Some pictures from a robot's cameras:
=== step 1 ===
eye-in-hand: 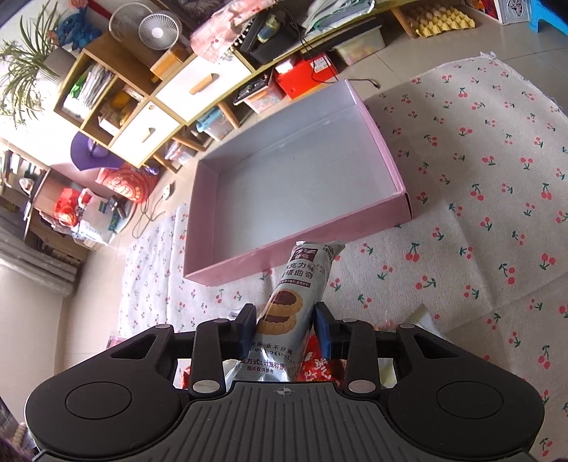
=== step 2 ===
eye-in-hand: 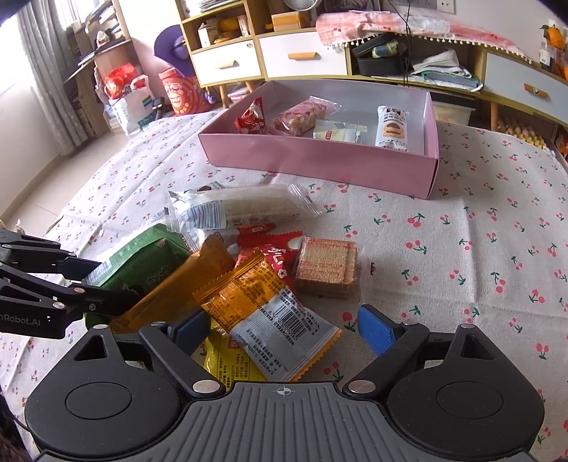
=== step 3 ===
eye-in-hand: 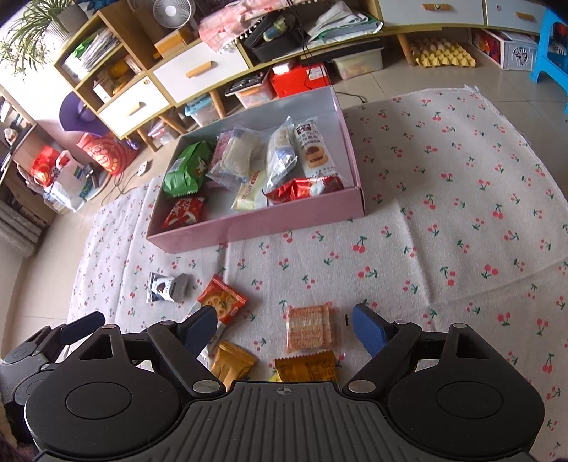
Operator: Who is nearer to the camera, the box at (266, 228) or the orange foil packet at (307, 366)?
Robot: the orange foil packet
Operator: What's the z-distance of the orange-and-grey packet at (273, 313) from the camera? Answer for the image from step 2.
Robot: I'd say 13.8 cm.
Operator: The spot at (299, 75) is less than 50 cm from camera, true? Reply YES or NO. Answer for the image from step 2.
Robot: NO.
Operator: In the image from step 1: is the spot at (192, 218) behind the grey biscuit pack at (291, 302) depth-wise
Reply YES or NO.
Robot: YES.
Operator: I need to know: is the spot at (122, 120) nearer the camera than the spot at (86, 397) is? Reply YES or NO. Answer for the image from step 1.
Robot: NO.
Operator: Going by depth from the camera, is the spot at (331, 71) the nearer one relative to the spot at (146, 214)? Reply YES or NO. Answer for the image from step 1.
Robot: YES.
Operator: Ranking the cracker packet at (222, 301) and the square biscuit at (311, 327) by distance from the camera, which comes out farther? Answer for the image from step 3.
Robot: The cracker packet is the farther one.
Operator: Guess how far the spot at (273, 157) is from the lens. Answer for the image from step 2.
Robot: It's 25.7 cm away.
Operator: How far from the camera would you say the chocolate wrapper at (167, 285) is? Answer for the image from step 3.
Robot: It's about 28.1 cm away.
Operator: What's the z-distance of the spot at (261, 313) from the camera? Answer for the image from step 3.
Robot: Around 24.4 cm.
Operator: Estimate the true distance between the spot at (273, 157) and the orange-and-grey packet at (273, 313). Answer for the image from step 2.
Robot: Straight line: 17.1 cm.
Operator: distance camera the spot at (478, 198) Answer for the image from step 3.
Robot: About 21.1 cm from the camera.
